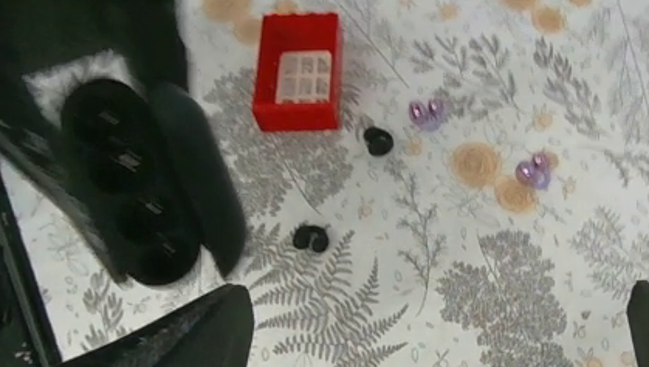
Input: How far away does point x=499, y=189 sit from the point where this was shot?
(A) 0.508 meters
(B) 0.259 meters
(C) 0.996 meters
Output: A
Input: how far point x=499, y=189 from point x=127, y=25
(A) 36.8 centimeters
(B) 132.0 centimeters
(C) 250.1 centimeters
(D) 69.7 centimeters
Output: A
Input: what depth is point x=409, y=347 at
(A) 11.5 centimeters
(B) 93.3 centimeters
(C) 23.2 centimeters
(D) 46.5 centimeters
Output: D
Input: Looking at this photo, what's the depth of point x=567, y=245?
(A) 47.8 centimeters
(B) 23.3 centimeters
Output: A
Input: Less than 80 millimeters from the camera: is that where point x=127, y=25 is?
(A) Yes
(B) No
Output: B
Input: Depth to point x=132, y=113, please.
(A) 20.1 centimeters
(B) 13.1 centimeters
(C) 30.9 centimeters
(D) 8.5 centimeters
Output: A
